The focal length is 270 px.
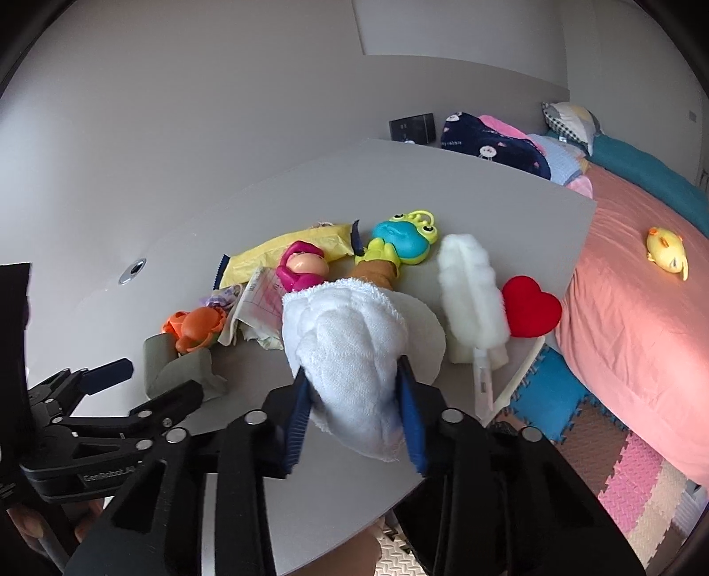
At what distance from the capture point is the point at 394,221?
9.40 inches

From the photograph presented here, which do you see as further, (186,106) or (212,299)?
(186,106)

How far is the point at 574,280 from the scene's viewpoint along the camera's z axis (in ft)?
1.940

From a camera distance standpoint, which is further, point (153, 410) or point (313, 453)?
point (313, 453)

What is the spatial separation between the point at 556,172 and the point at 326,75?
2.458ft

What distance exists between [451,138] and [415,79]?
190 millimetres

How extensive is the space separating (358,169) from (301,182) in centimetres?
9.9

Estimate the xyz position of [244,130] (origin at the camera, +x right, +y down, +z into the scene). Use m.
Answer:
(-0.195, -0.299, 0.389)

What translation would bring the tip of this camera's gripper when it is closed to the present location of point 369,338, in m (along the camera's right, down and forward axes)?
(0.005, -0.021, -0.023)

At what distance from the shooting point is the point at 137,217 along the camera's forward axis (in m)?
0.341

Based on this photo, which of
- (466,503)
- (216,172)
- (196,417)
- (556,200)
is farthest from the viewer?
(216,172)

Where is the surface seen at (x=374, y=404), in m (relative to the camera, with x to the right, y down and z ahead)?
(0.007, 0.039, 0.095)

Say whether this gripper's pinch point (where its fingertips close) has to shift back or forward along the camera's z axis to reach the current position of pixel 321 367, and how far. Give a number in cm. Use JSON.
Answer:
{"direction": "back", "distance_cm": 3.1}

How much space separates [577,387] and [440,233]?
986 mm

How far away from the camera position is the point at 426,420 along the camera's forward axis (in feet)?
0.247

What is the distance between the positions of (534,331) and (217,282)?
0.907 feet

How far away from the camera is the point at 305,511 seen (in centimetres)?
11.0

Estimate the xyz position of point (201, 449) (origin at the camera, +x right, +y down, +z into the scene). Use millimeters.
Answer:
(-47, 46, 64)

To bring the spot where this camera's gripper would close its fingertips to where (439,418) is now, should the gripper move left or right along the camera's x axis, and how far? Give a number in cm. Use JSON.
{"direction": "right", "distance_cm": 2.5}

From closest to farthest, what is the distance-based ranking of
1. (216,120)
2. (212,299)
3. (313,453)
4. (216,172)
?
(313,453)
(212,299)
(216,120)
(216,172)

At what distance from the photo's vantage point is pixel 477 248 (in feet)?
0.525

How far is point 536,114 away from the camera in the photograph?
3.397 ft

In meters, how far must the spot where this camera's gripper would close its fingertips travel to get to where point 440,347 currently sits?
0.047

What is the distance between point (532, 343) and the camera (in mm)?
156

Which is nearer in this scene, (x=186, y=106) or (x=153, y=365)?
(x=153, y=365)

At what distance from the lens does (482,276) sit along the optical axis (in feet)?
0.478

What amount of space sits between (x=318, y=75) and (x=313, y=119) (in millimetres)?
99
